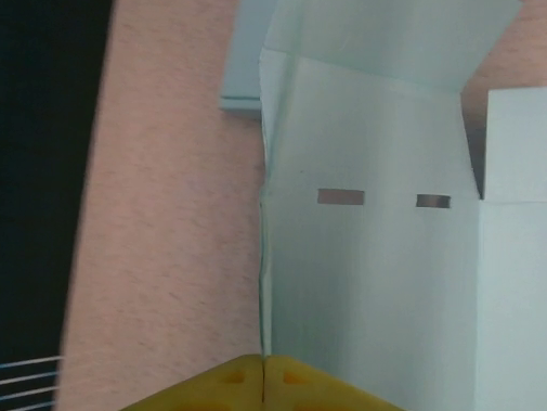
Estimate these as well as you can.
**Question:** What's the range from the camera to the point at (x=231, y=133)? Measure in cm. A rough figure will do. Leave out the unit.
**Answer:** 34

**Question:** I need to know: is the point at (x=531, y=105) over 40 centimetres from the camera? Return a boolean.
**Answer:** False

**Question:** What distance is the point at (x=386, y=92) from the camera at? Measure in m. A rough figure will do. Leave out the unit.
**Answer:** 0.16

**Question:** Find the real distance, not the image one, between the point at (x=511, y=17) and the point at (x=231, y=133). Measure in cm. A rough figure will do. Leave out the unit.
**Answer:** 22

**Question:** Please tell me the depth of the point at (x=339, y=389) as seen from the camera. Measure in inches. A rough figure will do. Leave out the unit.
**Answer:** 3

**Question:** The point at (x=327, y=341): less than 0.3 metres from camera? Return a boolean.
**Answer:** True

